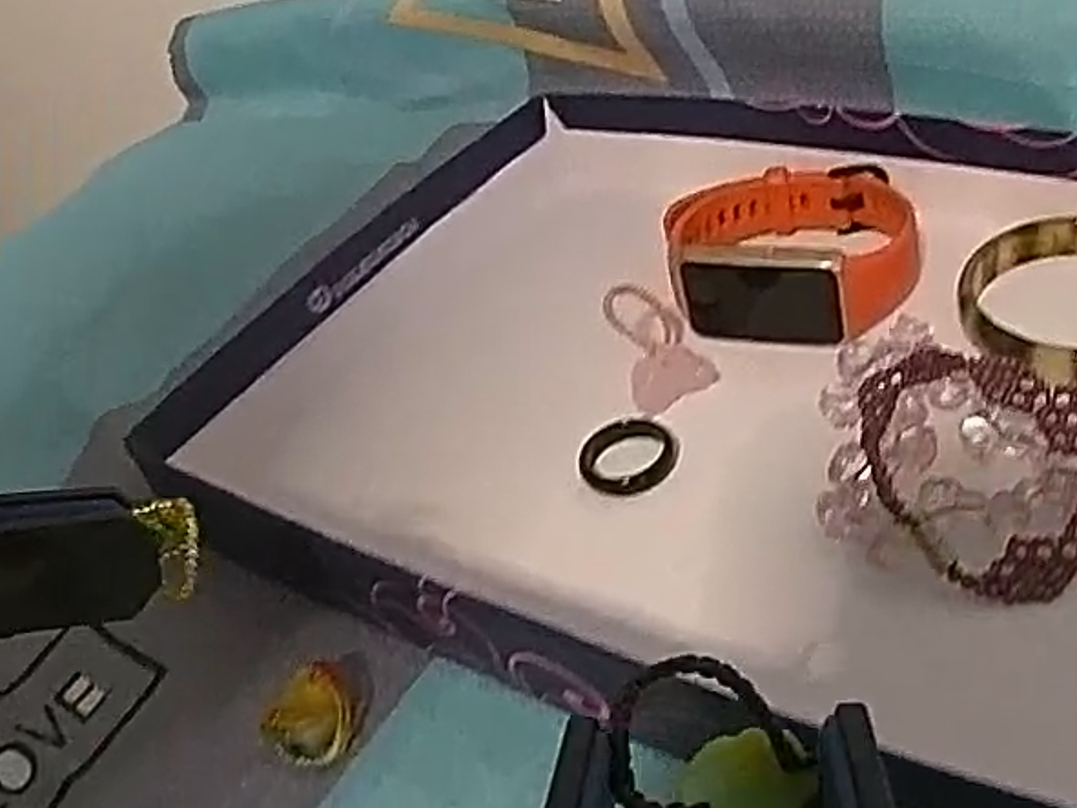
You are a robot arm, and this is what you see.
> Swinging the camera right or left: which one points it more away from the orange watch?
Left.
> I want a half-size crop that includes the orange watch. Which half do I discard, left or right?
Left.
